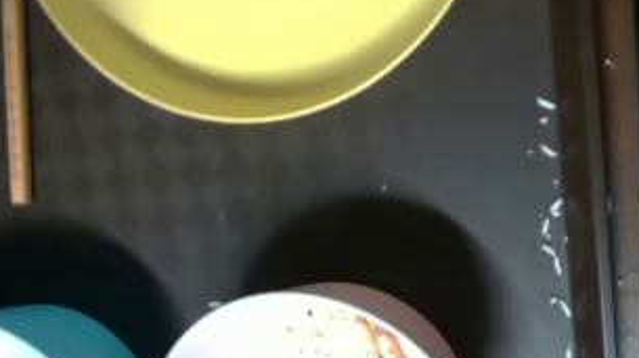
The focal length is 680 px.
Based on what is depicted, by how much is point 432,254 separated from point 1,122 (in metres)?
0.19

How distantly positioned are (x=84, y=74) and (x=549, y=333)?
0.696 feet

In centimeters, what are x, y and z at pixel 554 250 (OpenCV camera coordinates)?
(8.5, 2.6, 23.6)

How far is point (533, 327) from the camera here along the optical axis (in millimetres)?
244

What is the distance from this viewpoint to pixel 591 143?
22.5cm

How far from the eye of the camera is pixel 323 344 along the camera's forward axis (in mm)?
268

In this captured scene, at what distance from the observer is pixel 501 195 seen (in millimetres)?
241

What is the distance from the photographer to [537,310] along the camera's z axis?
24.3 cm

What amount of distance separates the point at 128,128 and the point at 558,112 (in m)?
0.17

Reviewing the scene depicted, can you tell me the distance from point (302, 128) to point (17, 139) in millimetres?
126

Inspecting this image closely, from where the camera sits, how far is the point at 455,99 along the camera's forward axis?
0.792ft

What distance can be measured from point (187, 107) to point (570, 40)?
14.1 centimetres

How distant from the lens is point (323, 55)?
256mm

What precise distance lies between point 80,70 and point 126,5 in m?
0.04

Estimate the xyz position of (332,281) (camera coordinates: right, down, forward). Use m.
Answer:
(0.006, 0.041, 0.272)

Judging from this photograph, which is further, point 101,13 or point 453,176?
point 101,13

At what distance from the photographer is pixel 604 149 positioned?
8.81 inches

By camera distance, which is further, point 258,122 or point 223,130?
point 223,130

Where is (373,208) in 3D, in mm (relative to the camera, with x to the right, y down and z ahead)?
(22, 11, 260)

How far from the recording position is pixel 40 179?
1.033 ft

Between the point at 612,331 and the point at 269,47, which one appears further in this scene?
the point at 269,47
